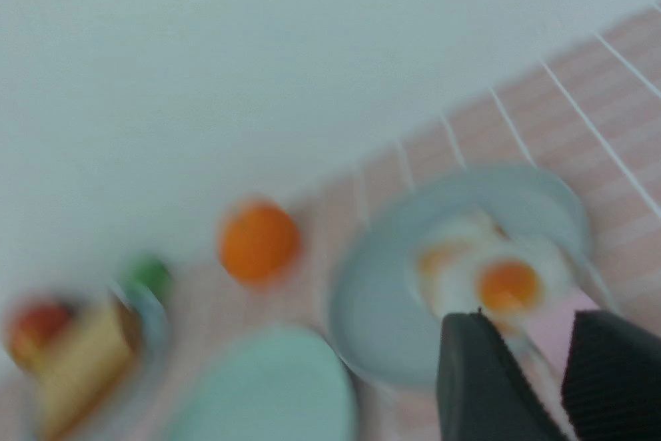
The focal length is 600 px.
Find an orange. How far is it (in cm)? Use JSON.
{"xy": [261, 238], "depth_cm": 52.5}
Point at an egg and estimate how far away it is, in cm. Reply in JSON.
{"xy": [512, 275], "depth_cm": 35.9}
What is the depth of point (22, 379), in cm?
64.9
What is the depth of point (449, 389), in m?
0.091
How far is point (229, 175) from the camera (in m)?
0.635
